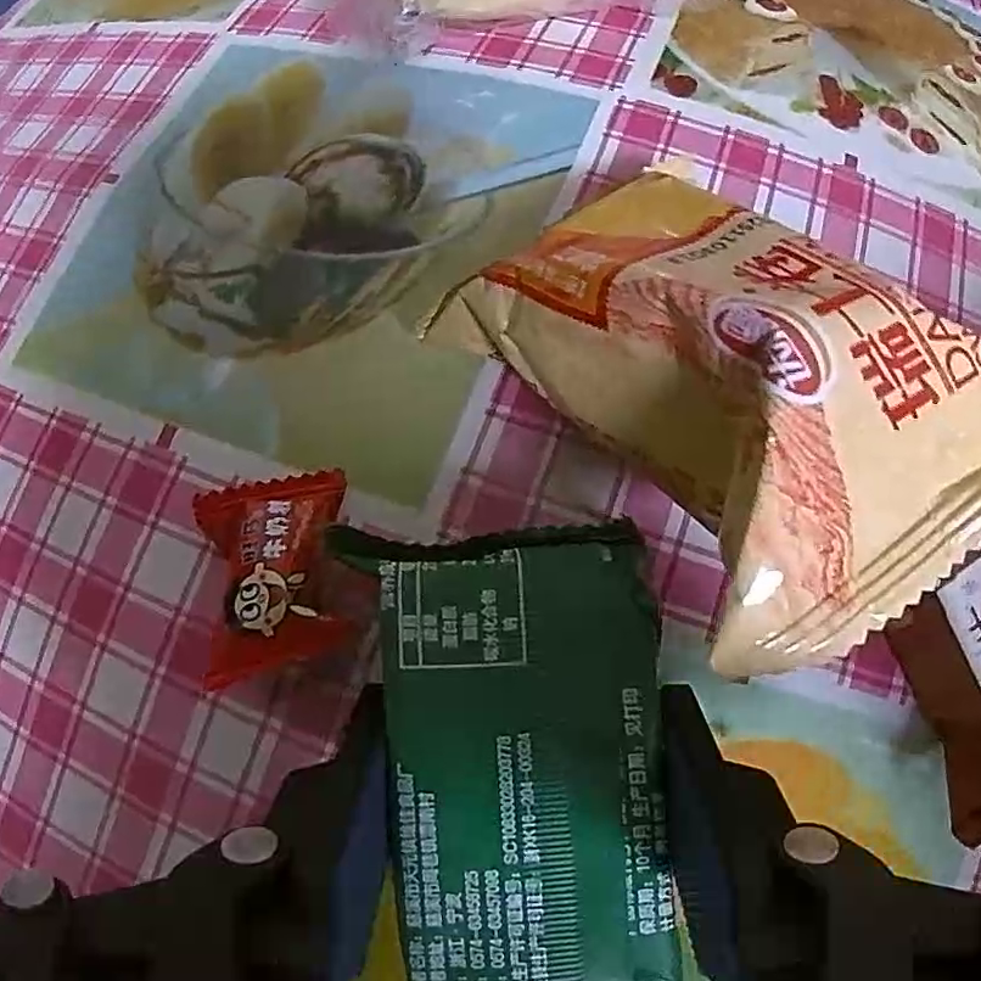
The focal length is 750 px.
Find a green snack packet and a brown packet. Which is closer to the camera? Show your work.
Green snack packet: at (520, 648), depth ~ 10.7 cm
Brown packet: at (851, 439), depth ~ 8.1 cm
Comparison: 8.1 < 10.7
Answer: brown packet
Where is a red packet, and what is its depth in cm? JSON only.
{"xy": [269, 527], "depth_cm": 12.4}
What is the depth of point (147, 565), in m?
0.137
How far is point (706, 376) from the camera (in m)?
0.093
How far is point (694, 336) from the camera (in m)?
0.093
